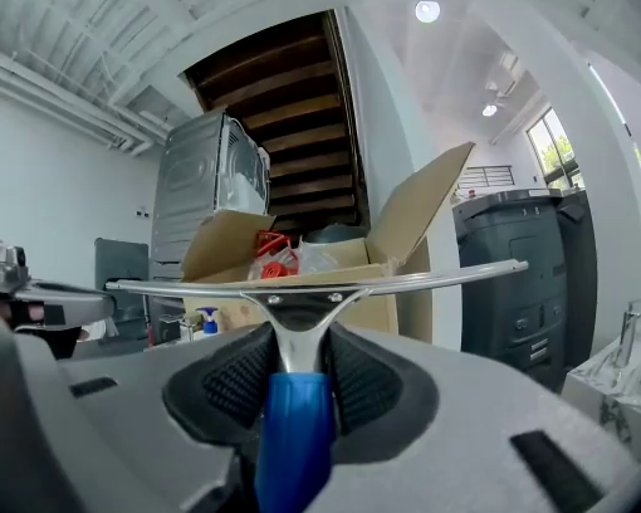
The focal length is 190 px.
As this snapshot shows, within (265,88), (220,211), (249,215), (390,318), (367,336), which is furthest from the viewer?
(265,88)

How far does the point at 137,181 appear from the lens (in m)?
1.595

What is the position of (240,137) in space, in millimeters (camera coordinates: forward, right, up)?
(891, -451, 673)

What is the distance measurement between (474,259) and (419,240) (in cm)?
55.7

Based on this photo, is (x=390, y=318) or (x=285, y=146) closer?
(x=390, y=318)

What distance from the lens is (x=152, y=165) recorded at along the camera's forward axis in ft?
5.792

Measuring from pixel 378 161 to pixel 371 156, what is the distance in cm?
32.9

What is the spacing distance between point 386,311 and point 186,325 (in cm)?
43.0

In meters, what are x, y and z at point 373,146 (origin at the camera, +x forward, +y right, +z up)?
(1.173, 0.389, 0.755)

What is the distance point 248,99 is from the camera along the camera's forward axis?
1194 mm

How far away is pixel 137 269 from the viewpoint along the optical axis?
5.074 feet

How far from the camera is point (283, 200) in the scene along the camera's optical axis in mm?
2151

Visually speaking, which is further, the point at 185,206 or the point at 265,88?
the point at 265,88

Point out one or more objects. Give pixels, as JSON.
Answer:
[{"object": "grey bin", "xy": [512, 281]}, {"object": "blue handle", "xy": [297, 444]}, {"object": "blade", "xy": [400, 284]}]

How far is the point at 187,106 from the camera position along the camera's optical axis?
3.873 ft

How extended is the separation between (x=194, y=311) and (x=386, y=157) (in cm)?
103.7

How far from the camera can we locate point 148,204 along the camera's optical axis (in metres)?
1.797

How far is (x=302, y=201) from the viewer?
2170 millimetres
